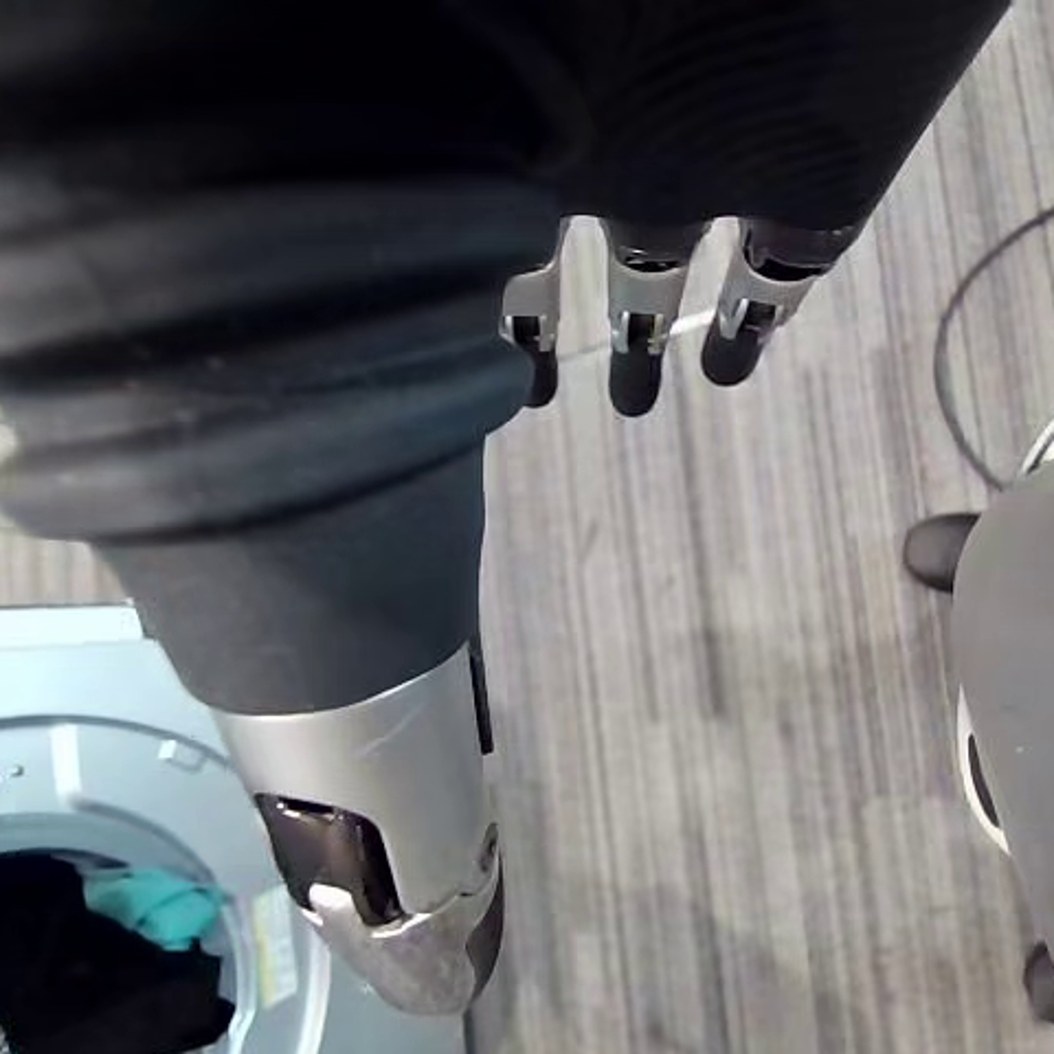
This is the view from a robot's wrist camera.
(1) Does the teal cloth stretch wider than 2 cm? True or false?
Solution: true
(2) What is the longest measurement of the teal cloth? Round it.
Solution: 10 cm
